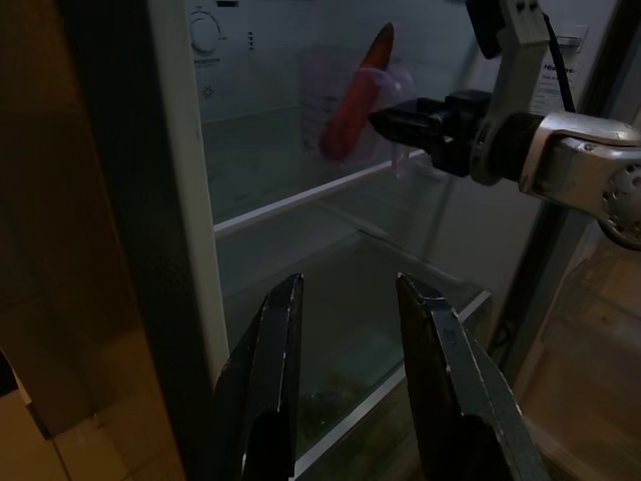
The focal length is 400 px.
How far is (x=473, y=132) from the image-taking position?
0.309 m

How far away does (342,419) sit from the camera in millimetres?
419

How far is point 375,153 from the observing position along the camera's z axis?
1.340 ft

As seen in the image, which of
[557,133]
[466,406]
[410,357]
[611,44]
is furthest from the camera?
[611,44]

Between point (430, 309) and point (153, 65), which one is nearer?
point (430, 309)

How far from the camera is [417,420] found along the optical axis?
85mm

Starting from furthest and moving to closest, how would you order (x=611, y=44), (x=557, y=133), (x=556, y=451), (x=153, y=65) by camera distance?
(x=556, y=451) > (x=611, y=44) > (x=557, y=133) > (x=153, y=65)

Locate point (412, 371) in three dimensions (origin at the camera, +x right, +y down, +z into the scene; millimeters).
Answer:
(20, 29, 90)

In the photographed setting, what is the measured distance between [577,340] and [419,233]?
260 millimetres

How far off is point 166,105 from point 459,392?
137 millimetres

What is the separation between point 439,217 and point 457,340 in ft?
1.836

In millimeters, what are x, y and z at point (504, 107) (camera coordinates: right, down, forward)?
(131, -97, 292)

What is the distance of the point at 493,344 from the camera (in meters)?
0.629

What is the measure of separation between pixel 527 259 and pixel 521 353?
0.492 feet

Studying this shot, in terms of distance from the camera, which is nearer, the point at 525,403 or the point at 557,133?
the point at 557,133

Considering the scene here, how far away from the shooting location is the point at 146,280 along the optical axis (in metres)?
0.184

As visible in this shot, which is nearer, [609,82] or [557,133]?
[557,133]

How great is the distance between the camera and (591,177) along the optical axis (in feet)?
0.871

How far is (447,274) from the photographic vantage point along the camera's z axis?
635mm

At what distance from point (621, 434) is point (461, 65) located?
1.744 feet

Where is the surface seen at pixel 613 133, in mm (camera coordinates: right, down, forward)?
(188, -70, 260)

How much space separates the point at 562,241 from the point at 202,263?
0.482 meters

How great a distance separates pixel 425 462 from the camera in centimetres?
7.7
